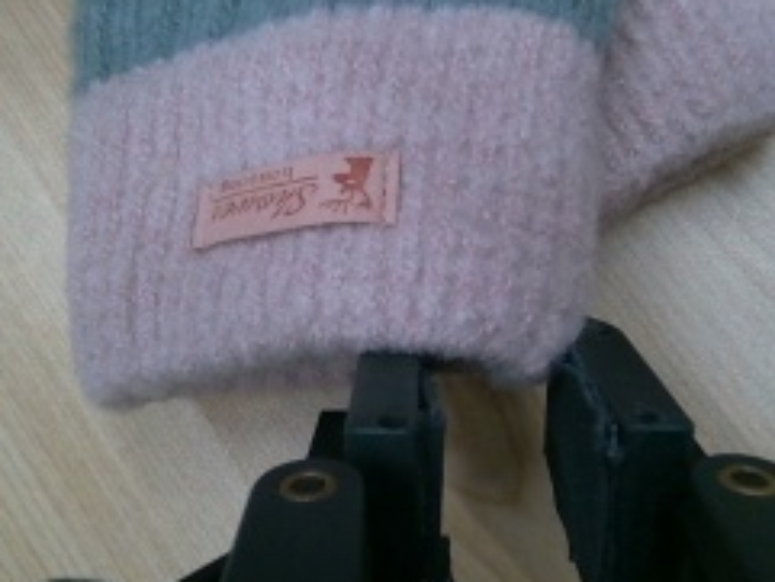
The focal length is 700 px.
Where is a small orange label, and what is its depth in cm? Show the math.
Location: (332, 188)
Endpoints: (199, 210), (397, 184)
Size in the image = sqrt((397 - 199)^2 + (210 - 184)^2) = 200 px
Physical size: about 3.0 cm
Depth = focal length * physical size / size in the image = 700 * 3.0 / 200 = 10.5 cm
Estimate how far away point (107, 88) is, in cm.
11.4
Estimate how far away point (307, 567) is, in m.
0.06
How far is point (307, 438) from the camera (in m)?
0.12
